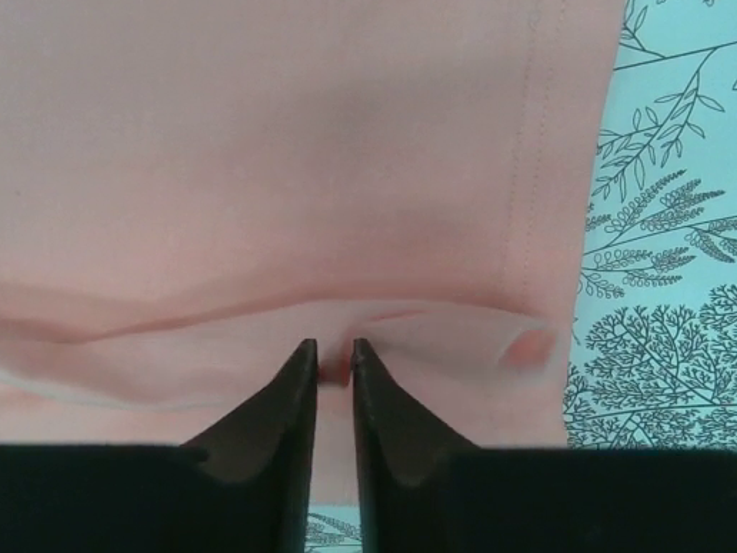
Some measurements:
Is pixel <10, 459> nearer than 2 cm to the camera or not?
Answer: No.
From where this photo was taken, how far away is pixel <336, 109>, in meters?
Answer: 0.185 m.
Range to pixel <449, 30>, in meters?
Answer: 0.174 m.
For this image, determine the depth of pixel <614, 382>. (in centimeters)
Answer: 20.3 cm.
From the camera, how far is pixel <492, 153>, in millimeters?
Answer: 184 mm.
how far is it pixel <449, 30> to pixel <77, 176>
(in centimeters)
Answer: 14.1 cm.
